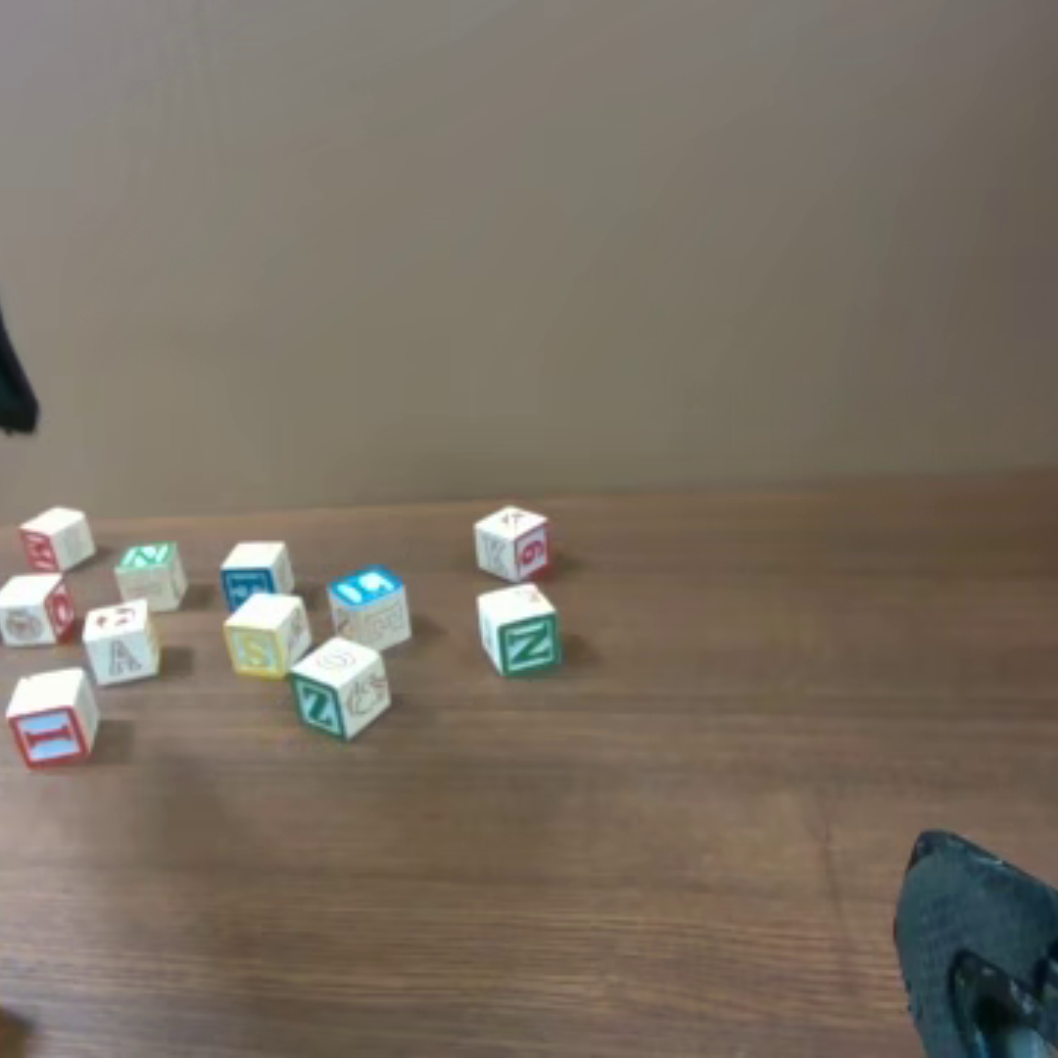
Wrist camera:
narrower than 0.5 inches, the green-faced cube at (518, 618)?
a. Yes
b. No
b.
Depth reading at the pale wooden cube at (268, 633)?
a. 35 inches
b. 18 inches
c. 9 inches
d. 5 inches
b.
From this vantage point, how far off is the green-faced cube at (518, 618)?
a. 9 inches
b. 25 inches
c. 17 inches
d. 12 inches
c.
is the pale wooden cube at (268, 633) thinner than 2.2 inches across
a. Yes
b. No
a.
